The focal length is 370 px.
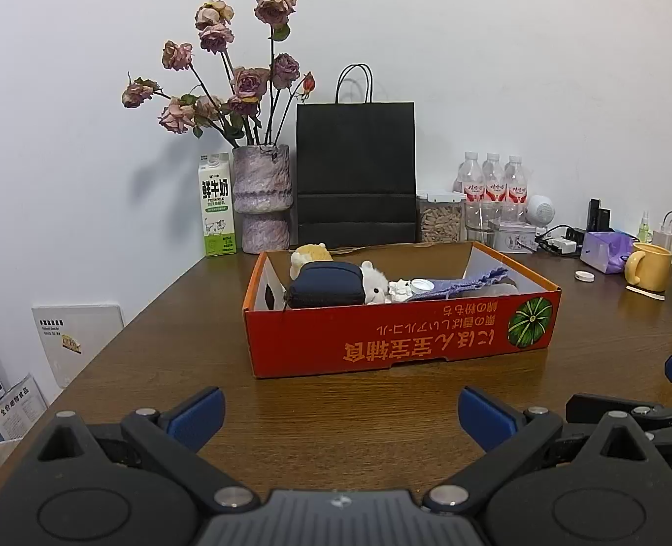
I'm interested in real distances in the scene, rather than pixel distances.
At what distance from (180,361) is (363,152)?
566mm

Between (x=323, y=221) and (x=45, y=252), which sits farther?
(x=45, y=252)

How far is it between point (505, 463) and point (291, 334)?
0.898 ft

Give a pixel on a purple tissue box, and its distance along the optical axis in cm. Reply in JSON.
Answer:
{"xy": [604, 252], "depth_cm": 62.7}

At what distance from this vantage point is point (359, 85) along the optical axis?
2.648 ft

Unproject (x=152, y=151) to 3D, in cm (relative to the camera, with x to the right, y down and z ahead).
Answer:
(-48.1, -32.7, 85.0)

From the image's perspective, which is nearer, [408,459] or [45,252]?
[408,459]

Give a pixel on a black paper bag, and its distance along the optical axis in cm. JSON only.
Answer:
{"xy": [355, 176], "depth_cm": 76.6}

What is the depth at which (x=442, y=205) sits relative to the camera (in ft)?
2.564

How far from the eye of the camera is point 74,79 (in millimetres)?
769

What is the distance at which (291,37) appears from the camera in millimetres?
768

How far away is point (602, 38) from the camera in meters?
0.717

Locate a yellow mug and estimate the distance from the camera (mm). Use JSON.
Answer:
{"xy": [649, 267], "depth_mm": 520}

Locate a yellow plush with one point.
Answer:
(311, 255)

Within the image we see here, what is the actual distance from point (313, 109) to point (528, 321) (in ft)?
2.002

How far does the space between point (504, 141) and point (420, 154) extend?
9.19 inches

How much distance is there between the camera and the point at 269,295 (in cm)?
44.2

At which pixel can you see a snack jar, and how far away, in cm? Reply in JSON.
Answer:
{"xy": [439, 218], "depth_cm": 79.1}

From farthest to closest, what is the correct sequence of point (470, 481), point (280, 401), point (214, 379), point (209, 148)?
point (209, 148), point (214, 379), point (280, 401), point (470, 481)

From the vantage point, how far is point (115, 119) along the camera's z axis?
0.818 metres

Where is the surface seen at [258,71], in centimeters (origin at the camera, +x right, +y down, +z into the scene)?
(-15.0, -39.3, 62.9)

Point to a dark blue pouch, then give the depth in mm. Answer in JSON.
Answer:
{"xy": [328, 291], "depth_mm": 327}

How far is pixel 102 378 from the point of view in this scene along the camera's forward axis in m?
0.335
